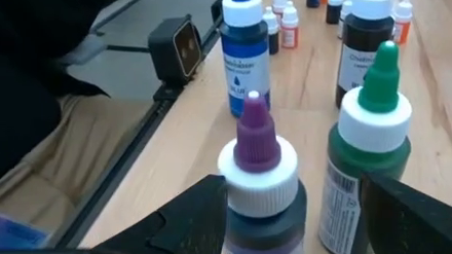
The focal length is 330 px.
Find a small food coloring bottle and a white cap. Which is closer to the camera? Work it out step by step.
Small food coloring bottle: at (369, 145), depth ≈ 12.9 cm
White cap: at (335, 0), depth ≈ 39.4 cm
Comparison: 12.9 < 39.4
Closer to the camera: small food coloring bottle
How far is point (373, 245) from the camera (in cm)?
9.5
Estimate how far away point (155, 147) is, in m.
0.260
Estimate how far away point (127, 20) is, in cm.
252.8
